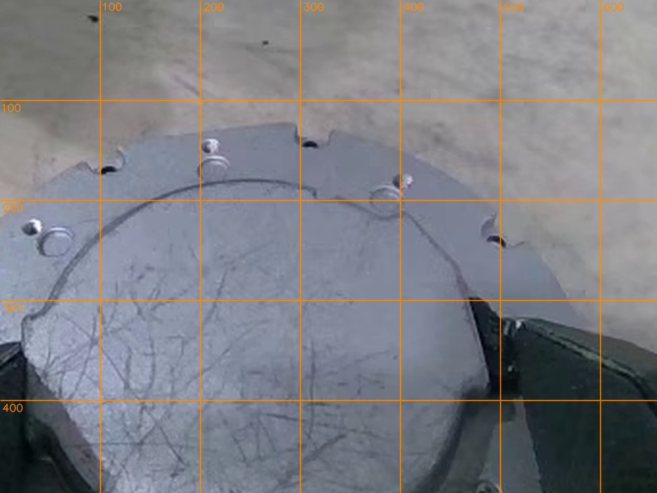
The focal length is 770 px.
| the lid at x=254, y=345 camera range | 3.8 inches |
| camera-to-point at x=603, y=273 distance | 6.5 inches |
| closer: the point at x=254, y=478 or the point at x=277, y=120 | the point at x=254, y=478 |
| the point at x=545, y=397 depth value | 3.8 inches |
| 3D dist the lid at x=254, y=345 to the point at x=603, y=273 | 3.7 inches |
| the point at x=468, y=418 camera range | 3.9 inches |
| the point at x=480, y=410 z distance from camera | 4.0 inches |
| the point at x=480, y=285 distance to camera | 4.5 inches |
